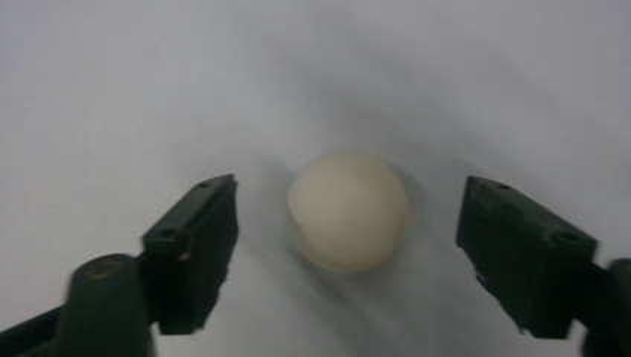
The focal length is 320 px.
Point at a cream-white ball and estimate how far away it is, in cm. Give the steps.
Position in the image: (347, 213)
Edges: (339, 154), (359, 271)
Apparent size = sqrt((359 - 339)^2 + (271 - 154)^2) = 119 px
Real size ≈ 3.7 cm
Depth = focal length * real size / apparent size = 320 * 3.7 / 119 = 9.9 cm
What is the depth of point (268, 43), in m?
0.143
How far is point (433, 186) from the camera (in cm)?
13.1
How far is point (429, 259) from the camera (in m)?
0.127
